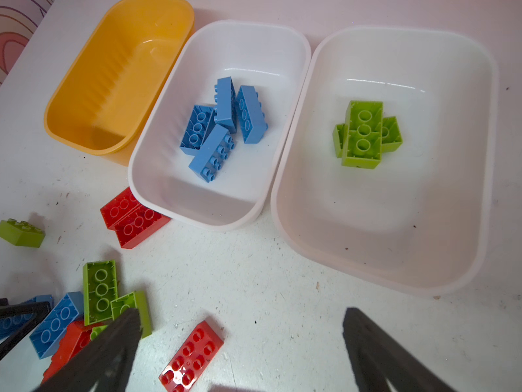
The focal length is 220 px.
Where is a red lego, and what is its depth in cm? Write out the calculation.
Position in the image: (193, 357)
Endpoints: (178, 350), (204, 369)
Size in the image = √((204 − 178)² + (369 − 350)²) = 32 px
Real size ≈ 3.1 cm
Distance from the camera = focal length × real size / size in the image = 220 × 3.1 / 32 = 21.3 cm
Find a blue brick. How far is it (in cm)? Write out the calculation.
Position in the image: (206, 164)
Endpoints: (198, 176), (228, 131)
Size in the image = √((228 − 198)² + (176 − 131)²) = 54 px
Real size ≈ 6.4 cm
Distance from the camera = focal length × real size / size in the image = 220 × 6.4 / 54 = 26.1 cm
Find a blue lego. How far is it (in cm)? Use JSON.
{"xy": [250, 113], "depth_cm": 27.0}
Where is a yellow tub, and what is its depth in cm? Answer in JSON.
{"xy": [99, 106], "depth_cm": 37.0}
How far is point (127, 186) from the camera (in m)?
0.324
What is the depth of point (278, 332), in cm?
23.1
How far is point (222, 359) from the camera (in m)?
0.235
